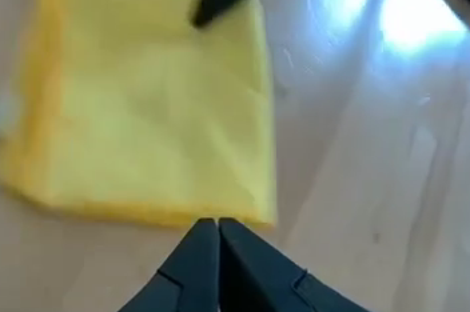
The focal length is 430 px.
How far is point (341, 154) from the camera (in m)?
0.31
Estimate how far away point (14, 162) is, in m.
0.21
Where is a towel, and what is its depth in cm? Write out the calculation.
Location: (142, 98)
Opposite edges: (18, 64), (271, 93)
Apparent span = √((271 − 18)² + (93 − 64)²) = 255 px
Real span ≈ 15.7 cm
Depth = focal length × real span ÷ apparent span = 430 × 15.7 ÷ 255 = 26.5 cm
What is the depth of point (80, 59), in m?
0.23
